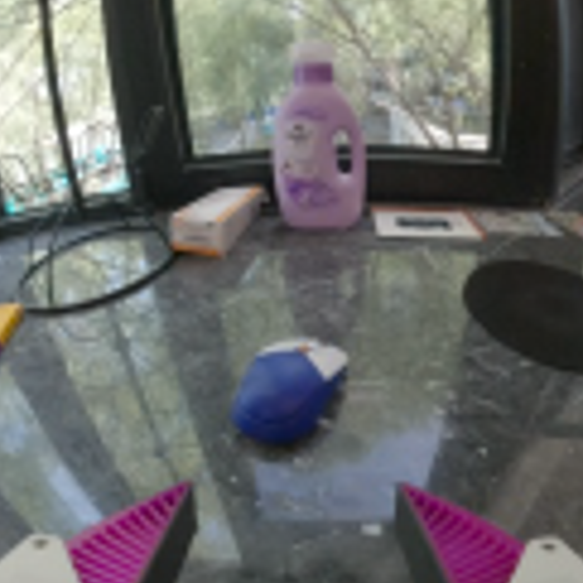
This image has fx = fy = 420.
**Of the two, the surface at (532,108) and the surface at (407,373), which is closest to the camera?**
The surface at (407,373).

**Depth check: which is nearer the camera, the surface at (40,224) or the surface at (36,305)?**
Looks like the surface at (36,305).

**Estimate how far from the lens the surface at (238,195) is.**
About 0.621 m.

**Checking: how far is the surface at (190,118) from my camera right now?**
I'd estimate 0.686 m.

